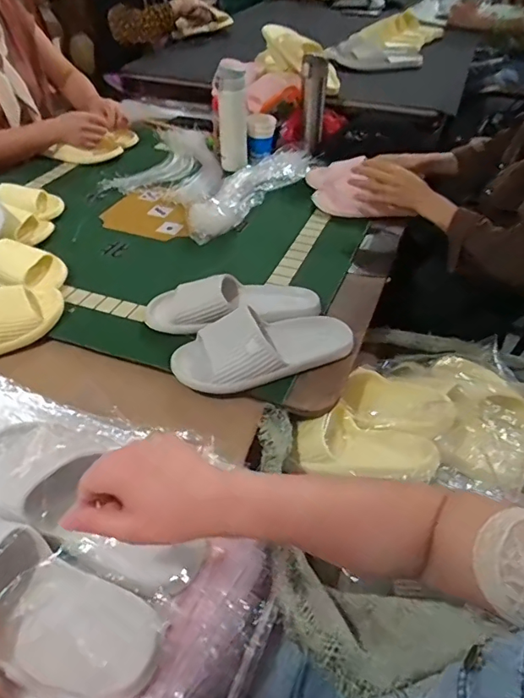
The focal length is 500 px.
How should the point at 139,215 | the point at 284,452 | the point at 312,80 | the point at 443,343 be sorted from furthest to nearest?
1. the point at 312,80
2. the point at 139,215
3. the point at 443,343
4. the point at 284,452

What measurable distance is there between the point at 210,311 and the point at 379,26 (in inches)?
56.96

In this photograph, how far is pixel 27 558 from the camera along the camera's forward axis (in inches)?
17.84

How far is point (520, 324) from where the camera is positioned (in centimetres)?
113.7

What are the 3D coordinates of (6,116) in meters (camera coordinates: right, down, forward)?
(-0.687, -0.625, 1.350)

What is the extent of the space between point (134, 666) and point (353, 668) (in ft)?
0.665

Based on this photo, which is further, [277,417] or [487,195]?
[487,195]

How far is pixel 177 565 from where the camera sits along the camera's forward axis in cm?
48.8

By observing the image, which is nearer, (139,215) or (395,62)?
(139,215)

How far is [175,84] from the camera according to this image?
150.4cm

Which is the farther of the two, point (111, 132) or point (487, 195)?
point (111, 132)

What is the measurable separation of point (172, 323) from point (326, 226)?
450 millimetres

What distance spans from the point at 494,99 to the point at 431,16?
52.9cm

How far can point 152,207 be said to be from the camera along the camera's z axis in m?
1.095

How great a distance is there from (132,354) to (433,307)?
74.5 centimetres

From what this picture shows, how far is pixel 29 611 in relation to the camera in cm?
42.0

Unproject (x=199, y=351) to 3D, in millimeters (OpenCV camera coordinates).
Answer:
(-88, 4, 707)

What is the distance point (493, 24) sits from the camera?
2.131m

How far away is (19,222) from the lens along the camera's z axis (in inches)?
38.03

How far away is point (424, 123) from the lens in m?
1.281

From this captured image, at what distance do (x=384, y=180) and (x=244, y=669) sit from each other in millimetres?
849

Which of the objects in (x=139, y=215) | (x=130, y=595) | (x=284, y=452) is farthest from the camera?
(x=139, y=215)

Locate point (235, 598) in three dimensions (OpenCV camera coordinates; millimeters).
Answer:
(-26, 241, 485)
